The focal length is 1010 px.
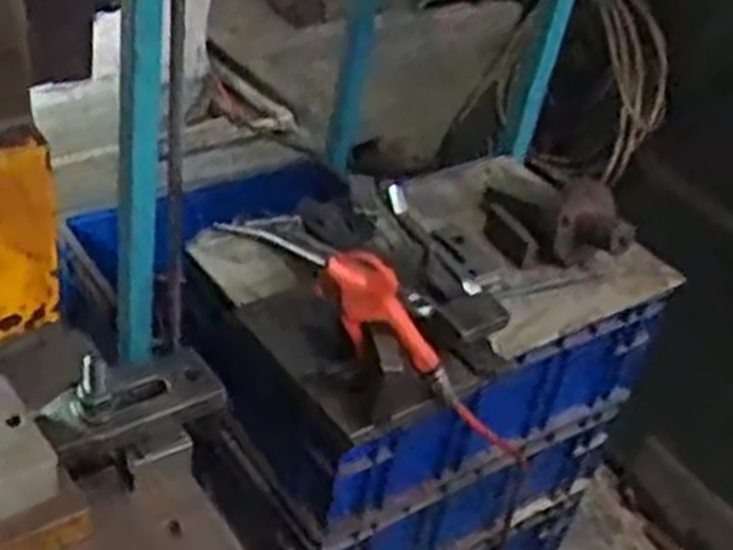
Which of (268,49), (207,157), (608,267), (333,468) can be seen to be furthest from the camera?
(268,49)

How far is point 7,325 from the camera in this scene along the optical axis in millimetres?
409

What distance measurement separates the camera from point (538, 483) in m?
1.262

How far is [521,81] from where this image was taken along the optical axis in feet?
4.344

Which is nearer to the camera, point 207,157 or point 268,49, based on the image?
point 207,157

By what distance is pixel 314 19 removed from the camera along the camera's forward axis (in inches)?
98.64

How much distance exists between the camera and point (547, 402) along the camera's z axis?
3.747ft

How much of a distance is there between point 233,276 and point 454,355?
0.759 feet

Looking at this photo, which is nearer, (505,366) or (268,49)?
(505,366)

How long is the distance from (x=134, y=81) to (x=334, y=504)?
457 millimetres

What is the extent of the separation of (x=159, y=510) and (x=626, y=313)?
0.662 metres

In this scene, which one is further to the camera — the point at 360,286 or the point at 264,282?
the point at 264,282

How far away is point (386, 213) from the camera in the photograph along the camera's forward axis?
1122 mm

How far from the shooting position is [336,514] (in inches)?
39.87

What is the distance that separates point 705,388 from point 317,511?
2.483ft

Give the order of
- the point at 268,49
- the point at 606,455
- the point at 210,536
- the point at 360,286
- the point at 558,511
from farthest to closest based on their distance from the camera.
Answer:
the point at 268,49
the point at 606,455
the point at 558,511
the point at 360,286
the point at 210,536

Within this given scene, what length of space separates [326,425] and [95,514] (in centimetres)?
35.5

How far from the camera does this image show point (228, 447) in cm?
110.2

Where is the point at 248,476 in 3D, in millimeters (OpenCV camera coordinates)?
(-130, 222, 1096)

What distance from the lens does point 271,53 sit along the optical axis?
8.476 ft

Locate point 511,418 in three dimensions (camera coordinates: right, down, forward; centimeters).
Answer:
(15.7, 15.6, 110.3)

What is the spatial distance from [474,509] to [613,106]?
55.0 cm

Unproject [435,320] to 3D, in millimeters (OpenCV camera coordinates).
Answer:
(64, 44, 958)
